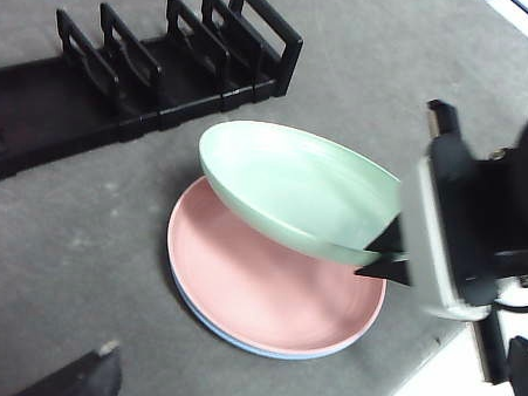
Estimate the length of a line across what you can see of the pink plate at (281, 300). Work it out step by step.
Physical size ≈ 18.4 cm
Edge pixels: (168, 229), (357, 337)
Size in the image = √((357 − 168)² + (337 − 229)²) = 218 px
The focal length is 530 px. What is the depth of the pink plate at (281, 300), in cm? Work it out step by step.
Depth = focal length × physical size ÷ size in the image = 530 × 18.4 ÷ 218 = 44.7 cm
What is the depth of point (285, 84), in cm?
63.0
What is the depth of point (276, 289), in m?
0.47
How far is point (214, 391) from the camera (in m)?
0.41
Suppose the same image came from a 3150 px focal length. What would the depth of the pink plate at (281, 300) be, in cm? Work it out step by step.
Depth = focal length × physical size ÷ size in the image = 3150 × 18.4 ÷ 218 = 265.9 cm
